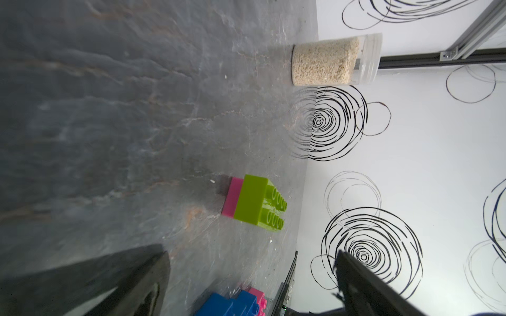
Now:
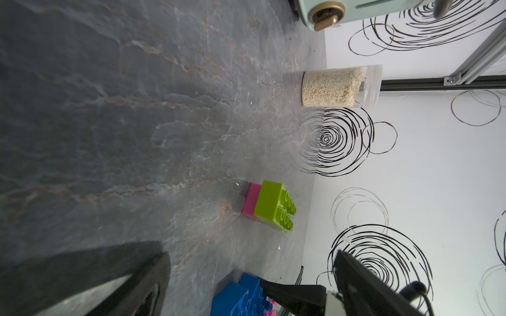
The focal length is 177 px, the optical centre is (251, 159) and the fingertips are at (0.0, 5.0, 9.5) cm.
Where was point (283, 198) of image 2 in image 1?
[269, 195]
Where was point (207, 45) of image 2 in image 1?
out of view
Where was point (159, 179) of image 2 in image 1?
[63, 191]
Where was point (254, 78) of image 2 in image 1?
[227, 43]
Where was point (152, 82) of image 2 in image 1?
[15, 24]
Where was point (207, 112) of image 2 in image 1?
[153, 86]
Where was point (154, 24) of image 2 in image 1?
out of view
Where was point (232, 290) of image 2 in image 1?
[215, 302]
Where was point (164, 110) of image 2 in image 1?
[56, 78]
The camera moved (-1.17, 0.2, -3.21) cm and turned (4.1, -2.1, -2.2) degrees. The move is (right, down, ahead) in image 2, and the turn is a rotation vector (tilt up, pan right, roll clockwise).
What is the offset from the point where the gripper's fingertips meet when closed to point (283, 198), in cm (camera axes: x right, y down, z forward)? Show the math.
In image 1: (269, 195)
Lens distortion: small, but non-square pixels can throw off triangulation
Depth by eye: about 16.0 cm
Right of the camera: about 2.9 cm
Down from the camera: about 3.3 cm
Offset = (right, down, depth) - fingertips = (2.9, 3.3, 16.0) - (0.0, 5.0, 9.5) = (2.9, -1.7, 6.5) cm
Would closing now pinch that exact spot? no
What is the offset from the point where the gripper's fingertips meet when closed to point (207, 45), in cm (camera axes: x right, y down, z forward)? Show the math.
In image 1: out of view, so can't triangulate
Depth by eye: about 10.8 cm
Right of the camera: about -2.7 cm
Down from the camera: about -6.5 cm
Offset = (right, down, depth) - fingertips = (-2.7, -6.5, 10.8) - (0.0, 5.0, 9.5) = (-2.7, -11.5, 1.3) cm
Would closing now pinch that exact spot? no
